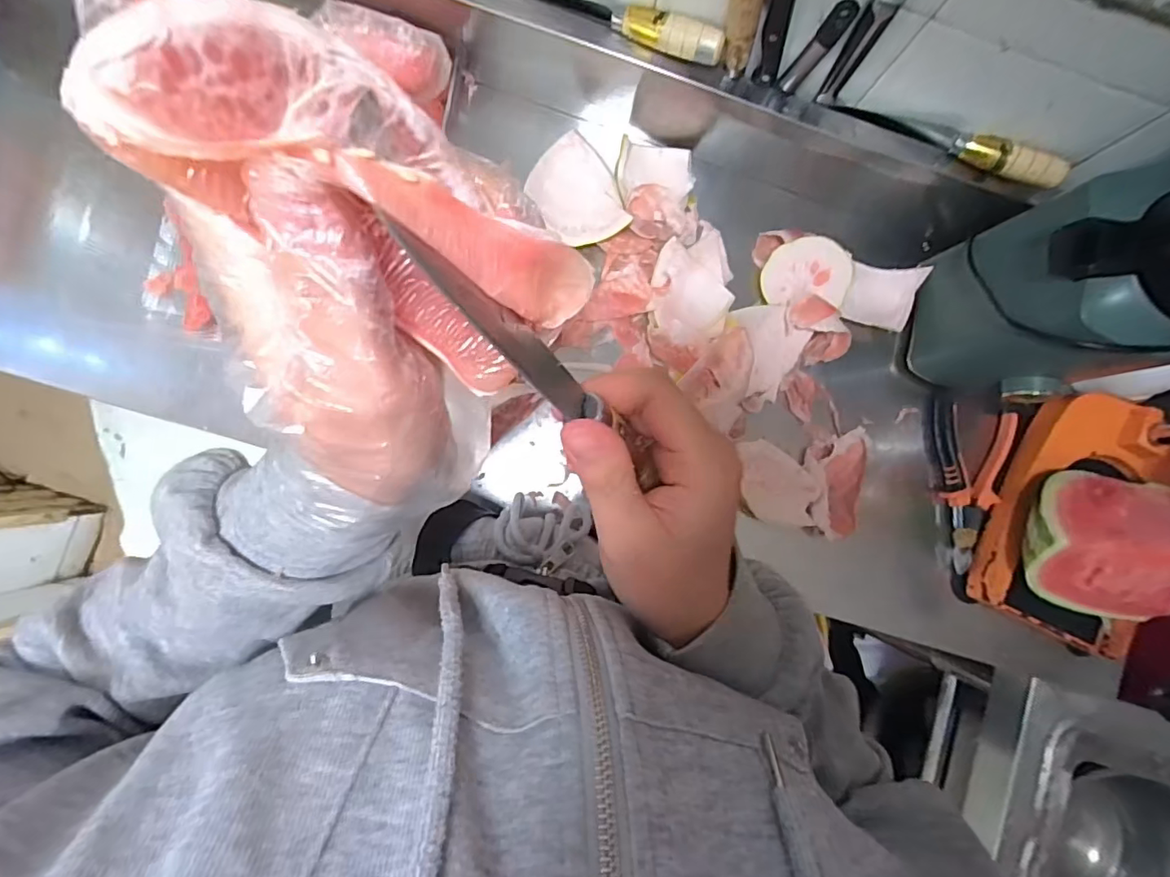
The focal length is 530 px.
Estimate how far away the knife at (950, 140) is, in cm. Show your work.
Edges: (831, 105), (1065, 180)
Physical span parallel to the image plane ~ 22.2 cm
Span in the image = sqrt((1065 - 831)**2 + (180 - 105)**2) = 246 px
Distance from the camera = focal length * physical span / span in the image = 530 * 22.2 / 246 = 47.8 cm
